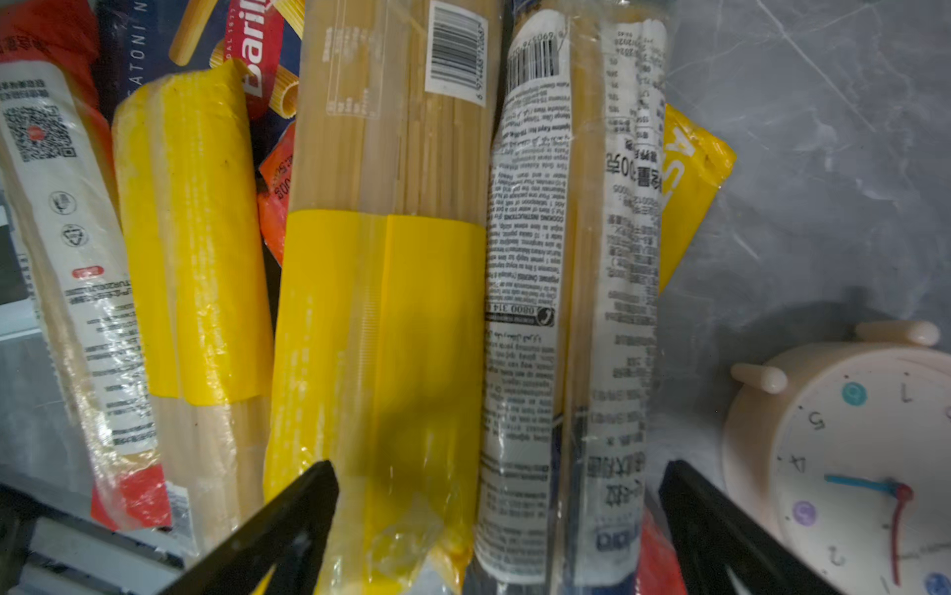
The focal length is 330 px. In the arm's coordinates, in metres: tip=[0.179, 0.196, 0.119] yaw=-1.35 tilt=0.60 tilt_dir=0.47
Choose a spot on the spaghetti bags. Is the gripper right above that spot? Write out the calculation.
Spaghetti bags: pixel (380, 309)
Spot straight below the gripper: (504, 443)
Offset right in the image ~ -0.039 m
Offset up in the image ~ 0.045 m
Image right, in the arm's axes = (cos(yaw), sin(yaw)) = (cos(-1.35), sin(-1.35)) = (0.219, -0.976)
Image up, in the arm's axes = (-sin(yaw), cos(yaw)) = (0.976, 0.219)
Move = offset right * image right + offset up * image up = -0.039 * (0.219, -0.976) + 0.045 * (0.976, 0.219) = (0.035, 0.048) m
Goal = tip + move = (0.179, 0.196) + (0.035, 0.048) = (0.214, 0.244) m
Distance to move = sqrt(0.035**2 + 0.048**2) = 0.059 m
Lined up (within 0.02 m)? 0.059 >= 0.02, so no
